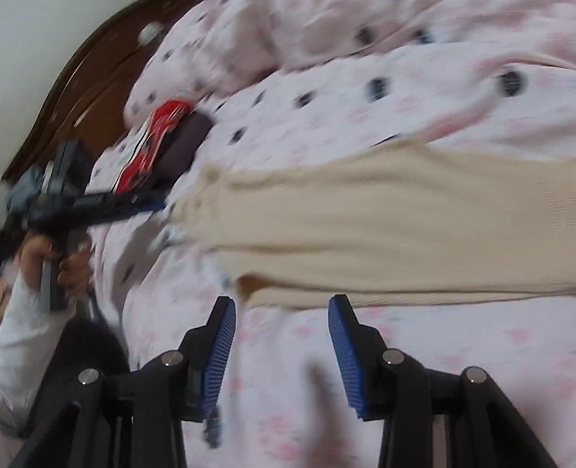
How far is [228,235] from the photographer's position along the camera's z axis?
11.16 inches

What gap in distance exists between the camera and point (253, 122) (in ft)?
1.523

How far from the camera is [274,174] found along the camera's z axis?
0.301m

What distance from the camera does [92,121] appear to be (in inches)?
45.51

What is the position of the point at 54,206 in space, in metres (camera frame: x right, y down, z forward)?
(-0.265, -0.030, 0.248)

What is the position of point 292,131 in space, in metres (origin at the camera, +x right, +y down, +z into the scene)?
(0.007, -0.136, 0.367)

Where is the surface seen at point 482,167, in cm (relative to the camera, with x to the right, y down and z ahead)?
(15.1, -5.0, 18.2)

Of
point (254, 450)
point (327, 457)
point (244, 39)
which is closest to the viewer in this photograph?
point (327, 457)

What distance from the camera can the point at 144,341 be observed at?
0.864 ft

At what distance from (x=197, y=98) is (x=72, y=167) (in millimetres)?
536

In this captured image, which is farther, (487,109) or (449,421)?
(487,109)

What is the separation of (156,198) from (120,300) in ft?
0.525

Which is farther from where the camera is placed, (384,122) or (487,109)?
(384,122)

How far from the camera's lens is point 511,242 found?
5.81 inches

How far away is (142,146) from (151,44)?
3.883 ft

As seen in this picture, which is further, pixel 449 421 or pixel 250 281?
pixel 250 281

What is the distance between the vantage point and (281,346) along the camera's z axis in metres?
0.193

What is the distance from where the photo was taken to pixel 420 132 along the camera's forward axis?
22.2cm

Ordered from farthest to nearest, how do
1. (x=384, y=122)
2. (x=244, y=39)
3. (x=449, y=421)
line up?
(x=244, y=39)
(x=384, y=122)
(x=449, y=421)

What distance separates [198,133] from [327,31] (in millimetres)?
320

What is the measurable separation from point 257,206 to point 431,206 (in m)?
0.170

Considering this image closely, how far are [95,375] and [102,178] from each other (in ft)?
2.926

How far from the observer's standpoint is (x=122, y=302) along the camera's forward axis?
34.6 centimetres
